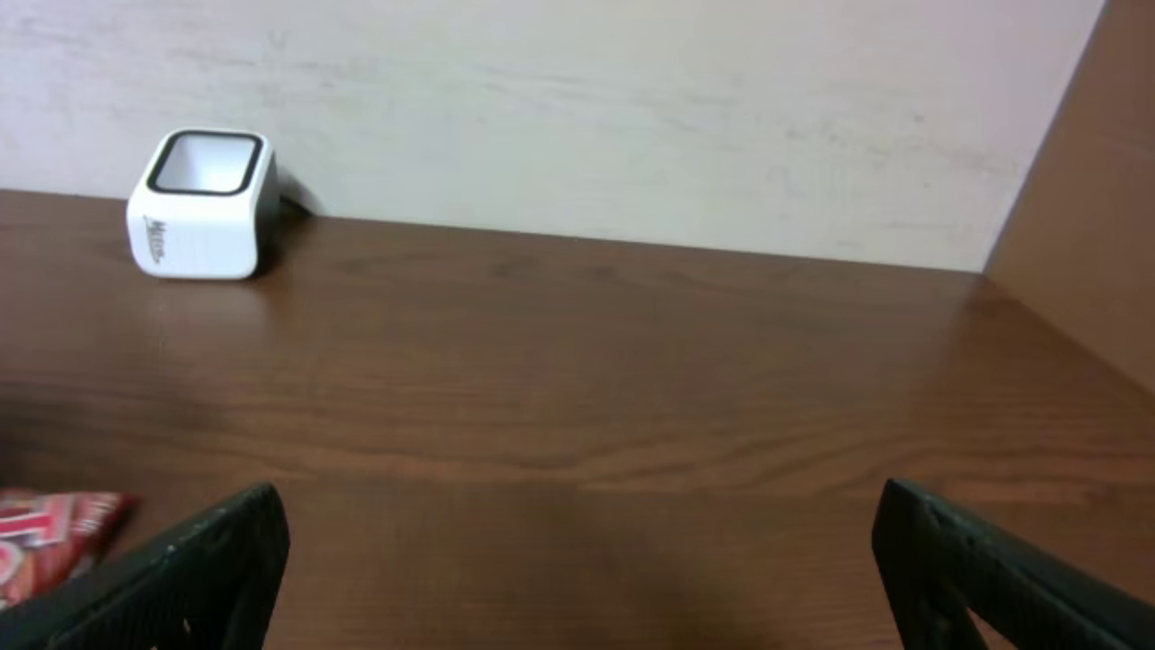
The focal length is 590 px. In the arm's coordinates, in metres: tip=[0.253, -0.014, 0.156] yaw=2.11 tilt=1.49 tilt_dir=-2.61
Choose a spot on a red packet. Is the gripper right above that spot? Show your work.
Red packet: pixel (55, 524)
Going straight down, the gripper lands: below the picture
Error right in the picture ≈ -0.203 m
Error up in the picture ≈ 0.101 m
Picture right, in the arm's axes = (cos(yaw), sin(yaw)) = (cos(2.11), sin(2.11)) = (-0.513, 0.858)
Picture up, in the arm's axes = (-sin(yaw), cos(yaw)) = (-0.858, -0.513)
Move = error right × picture right + error up × picture up = -0.203 × (-0.513, 0.858) + 0.101 × (-0.858, -0.513) = (0.017, -0.226) m
Target = tip + move = (0.253, -0.014) + (0.017, -0.226) = (0.270, -0.240) m
Distance to move = √(0.017² + (-0.226)²) = 0.227 m
Lined up (within 0.02 m)? 0.227 ≥ 0.02, so no
